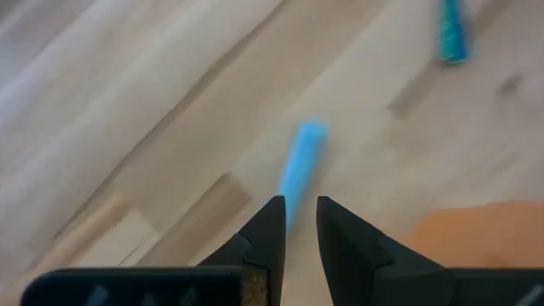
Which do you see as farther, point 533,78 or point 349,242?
point 533,78

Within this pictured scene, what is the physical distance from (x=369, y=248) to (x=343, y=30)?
15.6cm

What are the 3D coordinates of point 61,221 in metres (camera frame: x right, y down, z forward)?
(-0.126, 0.041, 0.171)

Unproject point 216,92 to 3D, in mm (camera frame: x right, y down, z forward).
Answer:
(-34, -37, 179)

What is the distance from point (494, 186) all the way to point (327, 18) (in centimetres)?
14.9

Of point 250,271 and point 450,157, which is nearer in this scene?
point 250,271

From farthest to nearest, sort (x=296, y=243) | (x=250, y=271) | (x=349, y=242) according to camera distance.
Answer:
(x=296, y=243)
(x=349, y=242)
(x=250, y=271)

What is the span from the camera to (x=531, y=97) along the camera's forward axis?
18.1cm

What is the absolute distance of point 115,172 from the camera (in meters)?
0.174

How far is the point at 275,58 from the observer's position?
0.594 feet

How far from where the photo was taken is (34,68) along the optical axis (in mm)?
178

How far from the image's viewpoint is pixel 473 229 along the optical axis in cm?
17.3

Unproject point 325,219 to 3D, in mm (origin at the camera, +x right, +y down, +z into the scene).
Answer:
(17, 20, 88)

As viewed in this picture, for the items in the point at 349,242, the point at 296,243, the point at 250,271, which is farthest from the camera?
the point at 296,243

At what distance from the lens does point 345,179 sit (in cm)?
17.5

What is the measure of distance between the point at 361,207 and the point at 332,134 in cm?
4.8

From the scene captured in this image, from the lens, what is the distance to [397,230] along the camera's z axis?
0.565 feet

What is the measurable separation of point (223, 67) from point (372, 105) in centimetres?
9.6

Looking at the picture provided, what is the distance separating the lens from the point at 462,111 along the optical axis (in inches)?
7.07

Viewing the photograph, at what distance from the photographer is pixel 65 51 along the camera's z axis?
7.07 inches

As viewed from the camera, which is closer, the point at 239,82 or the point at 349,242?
the point at 349,242

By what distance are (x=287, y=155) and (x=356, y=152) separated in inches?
1.68

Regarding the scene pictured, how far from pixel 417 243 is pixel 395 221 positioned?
0.019m
